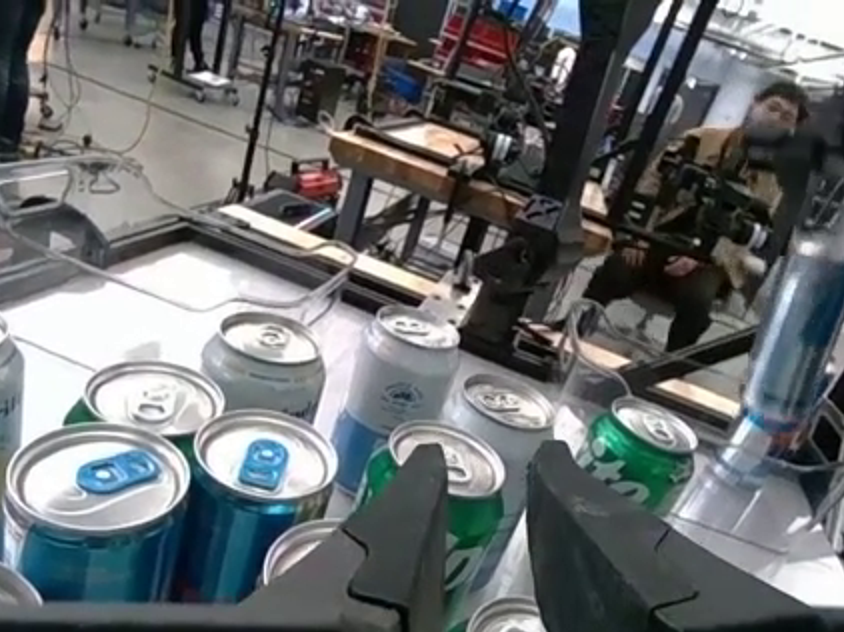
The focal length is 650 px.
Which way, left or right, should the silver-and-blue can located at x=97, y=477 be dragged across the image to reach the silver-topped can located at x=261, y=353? right
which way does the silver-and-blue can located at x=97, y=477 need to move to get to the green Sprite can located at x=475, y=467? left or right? right
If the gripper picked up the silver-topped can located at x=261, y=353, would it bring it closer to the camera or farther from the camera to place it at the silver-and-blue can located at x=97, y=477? closer
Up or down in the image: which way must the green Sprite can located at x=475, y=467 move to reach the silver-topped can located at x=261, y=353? up
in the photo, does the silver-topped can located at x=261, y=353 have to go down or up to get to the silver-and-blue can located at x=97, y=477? down
